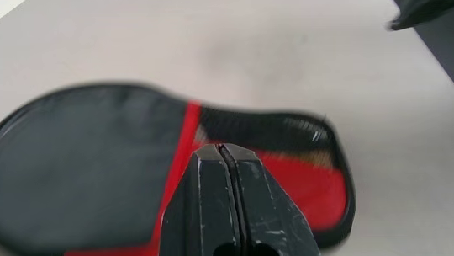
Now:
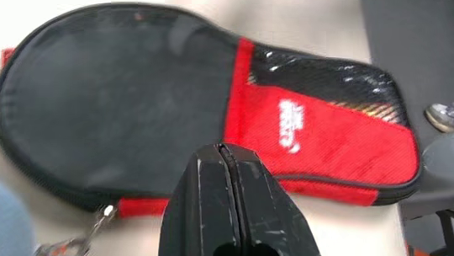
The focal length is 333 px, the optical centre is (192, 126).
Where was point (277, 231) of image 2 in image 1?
on the gripper
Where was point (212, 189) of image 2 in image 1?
on the gripper
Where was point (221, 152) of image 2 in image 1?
on the gripper
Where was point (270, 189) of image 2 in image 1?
on the gripper
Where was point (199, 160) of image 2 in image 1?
on the gripper
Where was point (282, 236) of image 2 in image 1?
on the gripper
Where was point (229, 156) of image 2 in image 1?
on the gripper
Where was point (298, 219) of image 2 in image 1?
on the gripper
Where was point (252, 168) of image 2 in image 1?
on the gripper
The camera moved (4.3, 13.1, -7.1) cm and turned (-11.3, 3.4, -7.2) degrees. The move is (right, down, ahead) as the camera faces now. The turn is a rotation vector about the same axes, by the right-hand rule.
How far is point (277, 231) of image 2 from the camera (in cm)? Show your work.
Match in image 1: it moves with the camera, so can't triangulate
Depth by eye ≈ 6.2 cm
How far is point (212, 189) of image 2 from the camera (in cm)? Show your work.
Match in image 1: it moves with the camera, so can't triangulate
Depth by eye ≈ 6.9 cm
